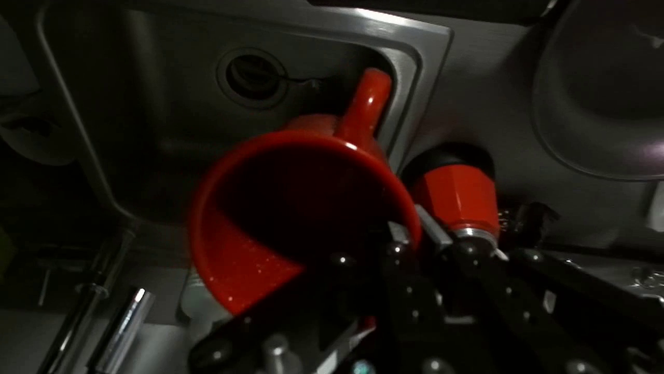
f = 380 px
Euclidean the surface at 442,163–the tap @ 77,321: 545 mm
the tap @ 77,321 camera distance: 539 mm
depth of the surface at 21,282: 643 mm
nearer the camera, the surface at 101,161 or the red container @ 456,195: the red container @ 456,195
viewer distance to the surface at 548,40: 298 mm
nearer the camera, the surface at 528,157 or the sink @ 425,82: the sink @ 425,82
